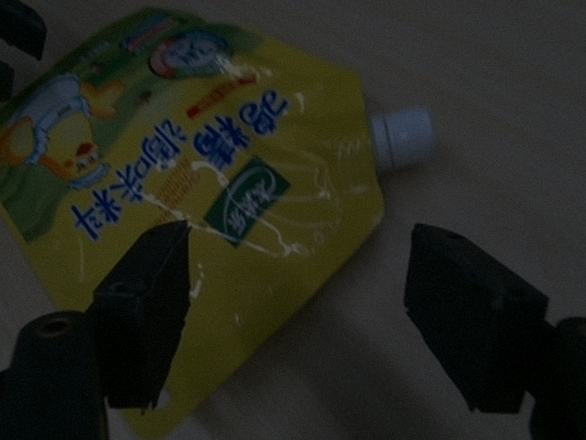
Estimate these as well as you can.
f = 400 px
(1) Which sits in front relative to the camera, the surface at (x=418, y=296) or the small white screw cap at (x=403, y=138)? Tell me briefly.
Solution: The surface at (x=418, y=296) is closest.
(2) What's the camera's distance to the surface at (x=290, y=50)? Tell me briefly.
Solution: It's roughly 18.8cm from the lens.
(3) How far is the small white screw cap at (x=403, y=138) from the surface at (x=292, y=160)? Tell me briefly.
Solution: roughly 4.3cm
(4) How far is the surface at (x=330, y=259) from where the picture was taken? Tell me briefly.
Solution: Somewhere near 14.3cm.
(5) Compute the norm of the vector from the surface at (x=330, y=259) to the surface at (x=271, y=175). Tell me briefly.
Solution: Roughly 3.8cm.
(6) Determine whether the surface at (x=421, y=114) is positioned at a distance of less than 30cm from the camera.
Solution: Yes
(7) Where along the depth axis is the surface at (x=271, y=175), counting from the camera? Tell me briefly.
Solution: About 14.9cm from the camera.
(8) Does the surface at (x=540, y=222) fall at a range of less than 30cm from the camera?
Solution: Yes
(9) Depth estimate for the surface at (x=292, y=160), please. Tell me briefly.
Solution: About 15.2cm.
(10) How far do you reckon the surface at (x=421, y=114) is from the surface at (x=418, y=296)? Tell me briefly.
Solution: I'd say 8.5cm.
